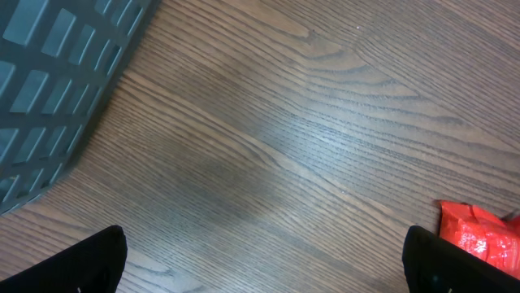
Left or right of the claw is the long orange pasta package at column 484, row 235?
right
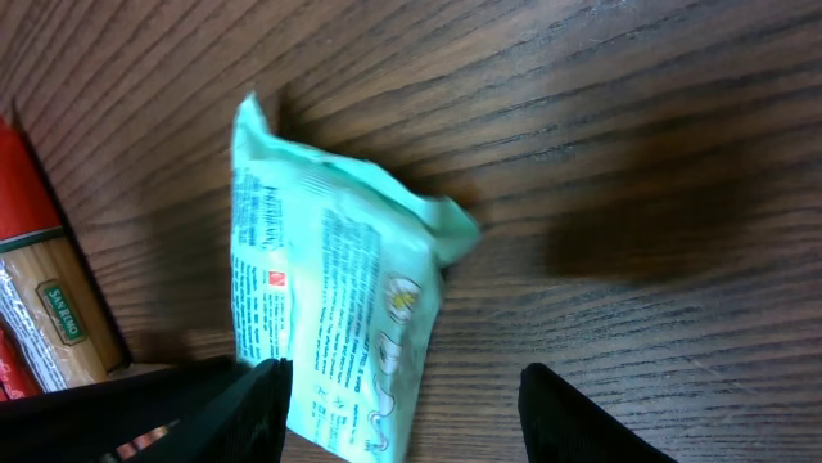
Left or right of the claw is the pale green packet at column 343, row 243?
left
